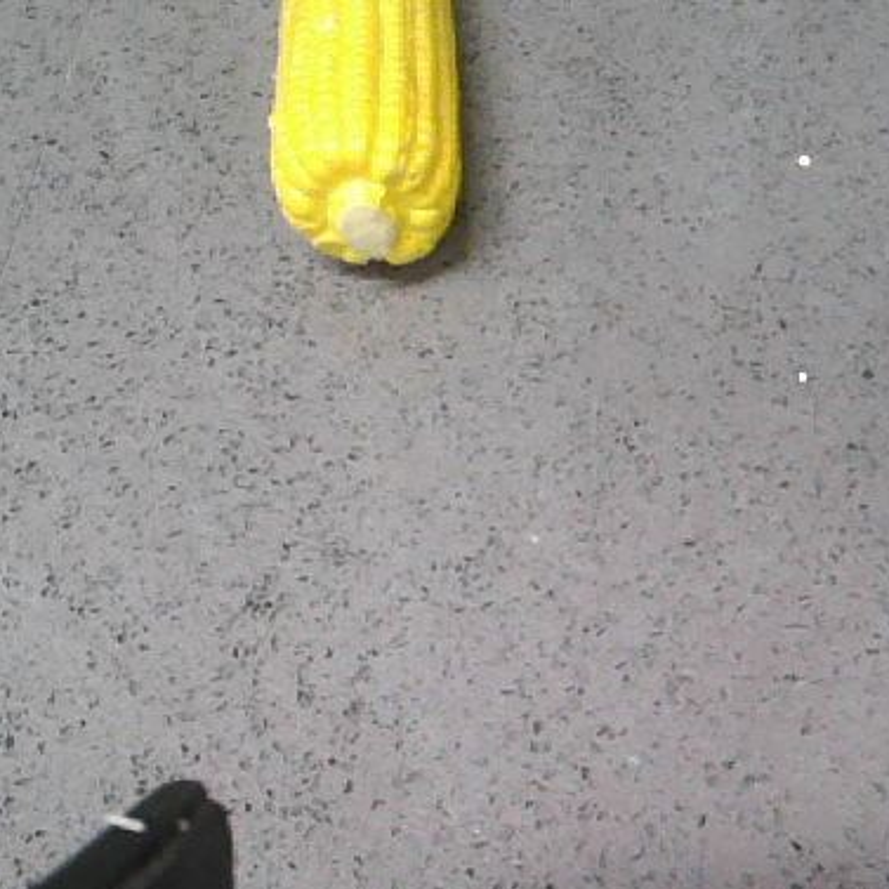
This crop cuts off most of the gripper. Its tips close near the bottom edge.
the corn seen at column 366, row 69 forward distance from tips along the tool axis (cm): 23
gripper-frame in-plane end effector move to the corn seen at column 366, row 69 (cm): left: 5 and up: 8
